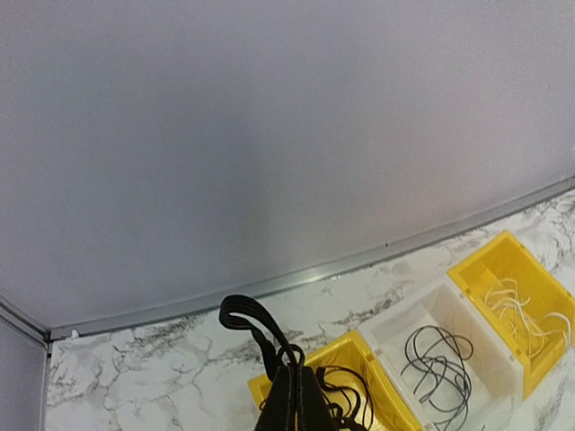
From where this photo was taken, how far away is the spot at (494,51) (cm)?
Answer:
Around 24.8 cm.
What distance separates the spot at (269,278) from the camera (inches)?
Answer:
Maybe 17.1 in.
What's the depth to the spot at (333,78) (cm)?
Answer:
Close to 24.6 cm.
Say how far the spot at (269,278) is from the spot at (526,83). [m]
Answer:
Just about 0.453 m.
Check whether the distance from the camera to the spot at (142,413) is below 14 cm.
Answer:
no
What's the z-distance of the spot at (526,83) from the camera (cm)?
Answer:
It's 28.5 cm away.
